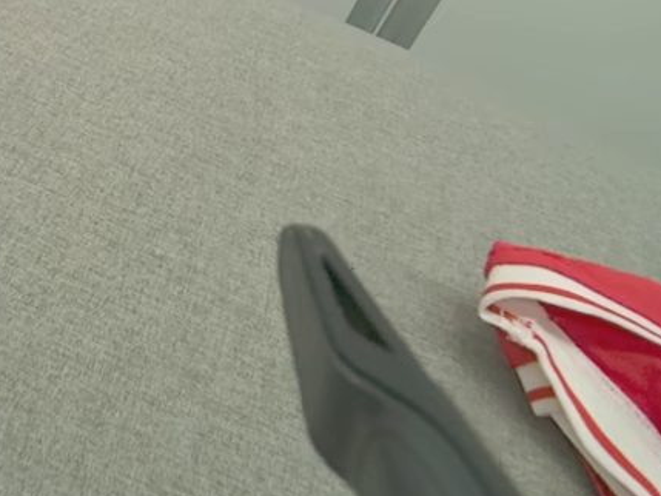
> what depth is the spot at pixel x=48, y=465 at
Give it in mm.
180
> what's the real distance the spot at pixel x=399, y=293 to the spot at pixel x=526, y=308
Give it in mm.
40
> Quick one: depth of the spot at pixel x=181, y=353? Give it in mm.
220
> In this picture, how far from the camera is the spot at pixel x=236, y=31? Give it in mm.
387
